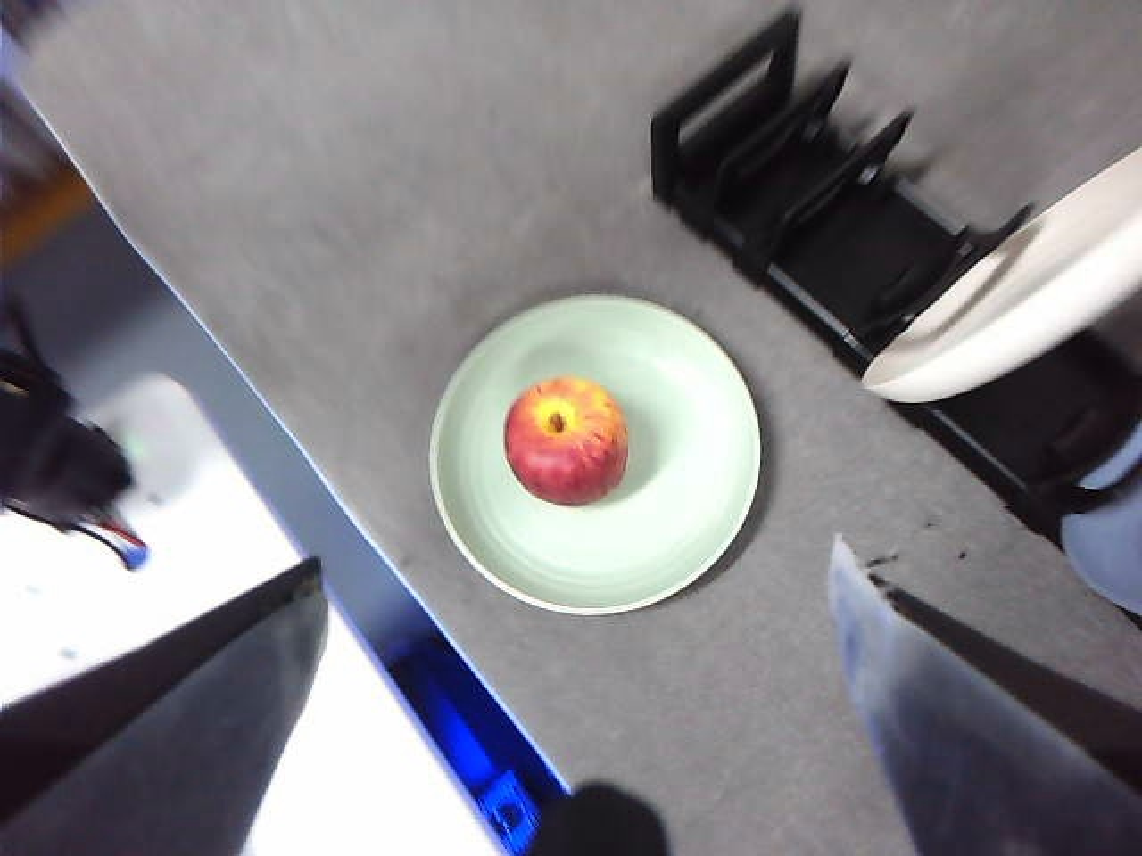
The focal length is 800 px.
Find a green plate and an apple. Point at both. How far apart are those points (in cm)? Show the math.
Green plate: at (620, 553), depth ≈ 47.9 cm
Apple: at (564, 428), depth ≈ 44.4 cm
Gap in the image plane ≈ 8.1 cm
Depth gap = 47.9 - 44.4 = 3.5 cm
Total distance = √(gap in the image plane² + depth gap²) = √(8.1² + 3.5²) = 8.8 cm
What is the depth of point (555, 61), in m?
0.615
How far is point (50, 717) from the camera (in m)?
0.079
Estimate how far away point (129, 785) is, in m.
0.081
